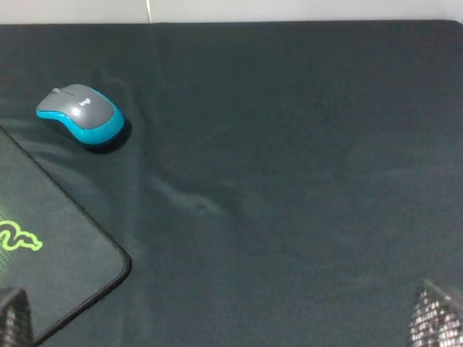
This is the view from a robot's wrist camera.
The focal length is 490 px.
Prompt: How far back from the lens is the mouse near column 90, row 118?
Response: The mouse near column 90, row 118 sits about 464 mm away.

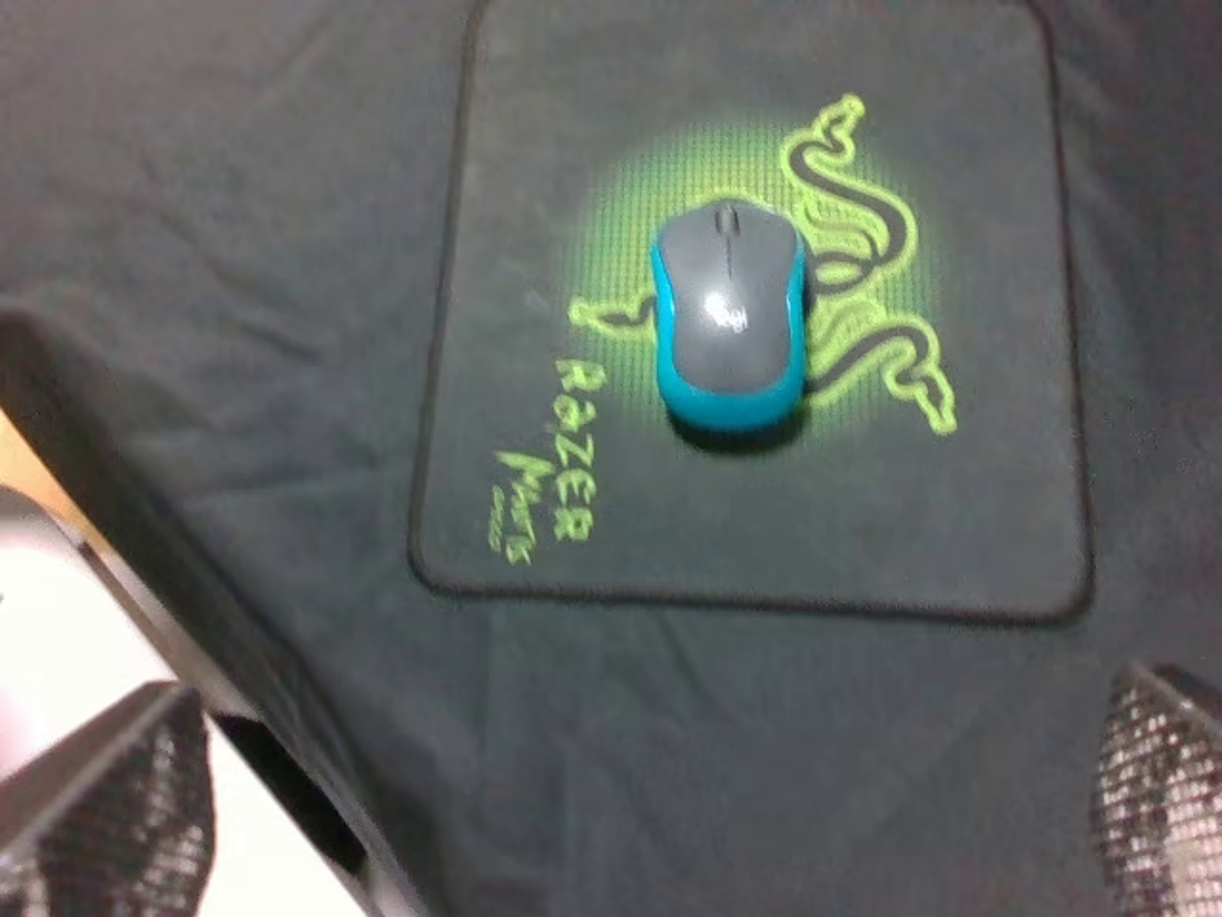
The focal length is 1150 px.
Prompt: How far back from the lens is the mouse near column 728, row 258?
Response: The mouse near column 728, row 258 sits about 423 mm away.

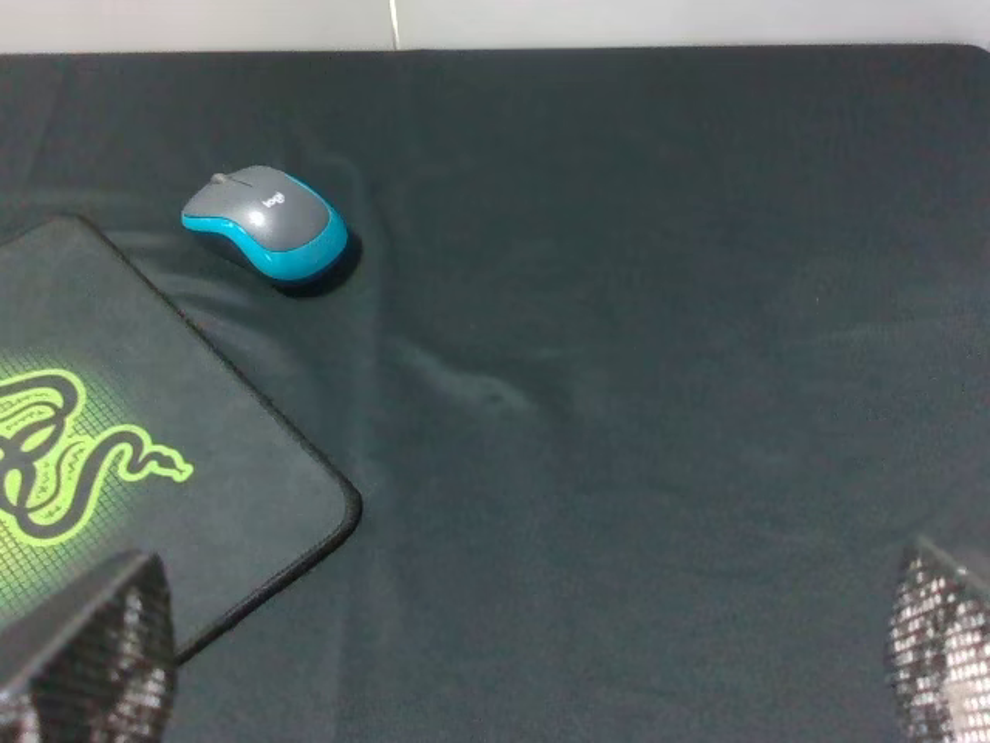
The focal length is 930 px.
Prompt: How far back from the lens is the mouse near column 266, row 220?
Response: The mouse near column 266, row 220 sits about 465 mm away.

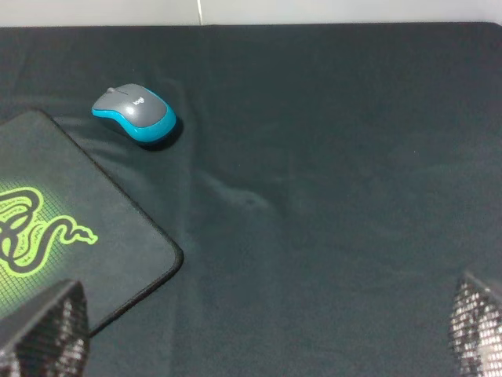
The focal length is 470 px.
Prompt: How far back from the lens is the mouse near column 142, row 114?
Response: The mouse near column 142, row 114 sits about 464 mm away.

